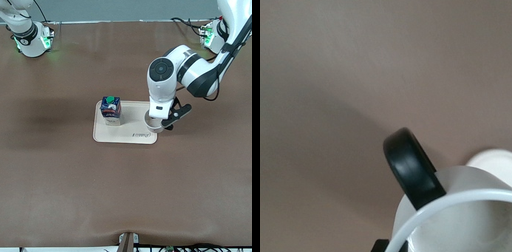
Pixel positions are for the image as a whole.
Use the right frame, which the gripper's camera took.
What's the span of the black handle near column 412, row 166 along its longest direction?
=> 3.5 cm
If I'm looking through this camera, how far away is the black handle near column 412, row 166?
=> 12.3 cm
